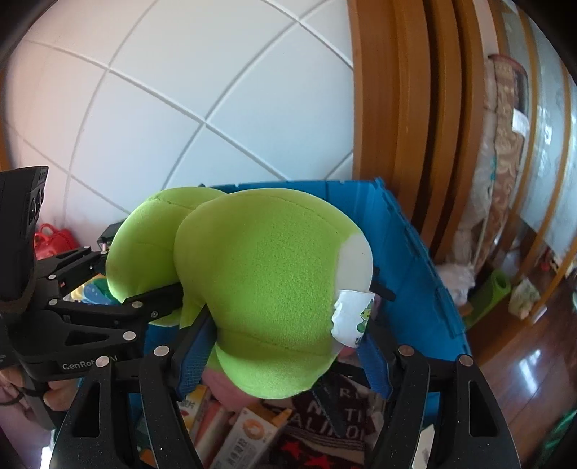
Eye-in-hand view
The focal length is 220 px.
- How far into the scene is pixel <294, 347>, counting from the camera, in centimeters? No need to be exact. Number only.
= 9
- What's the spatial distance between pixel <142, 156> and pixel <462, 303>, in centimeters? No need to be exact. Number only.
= 125
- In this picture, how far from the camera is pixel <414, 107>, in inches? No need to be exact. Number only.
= 17
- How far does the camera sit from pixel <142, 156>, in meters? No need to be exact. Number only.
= 0.56
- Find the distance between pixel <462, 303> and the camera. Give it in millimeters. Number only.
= 637
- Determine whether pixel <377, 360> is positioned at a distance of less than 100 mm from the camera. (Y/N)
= Y
